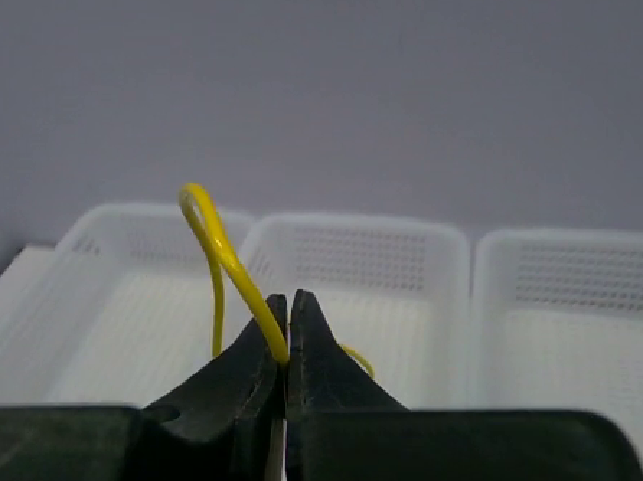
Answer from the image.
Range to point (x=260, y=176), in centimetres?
69.8 centimetres

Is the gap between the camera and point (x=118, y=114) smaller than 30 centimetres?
no

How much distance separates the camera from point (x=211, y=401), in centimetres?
8.0 centimetres

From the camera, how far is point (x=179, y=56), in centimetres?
60.8 centimetres

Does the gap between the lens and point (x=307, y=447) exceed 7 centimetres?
no

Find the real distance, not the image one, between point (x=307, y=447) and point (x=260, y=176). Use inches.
26.6 inches

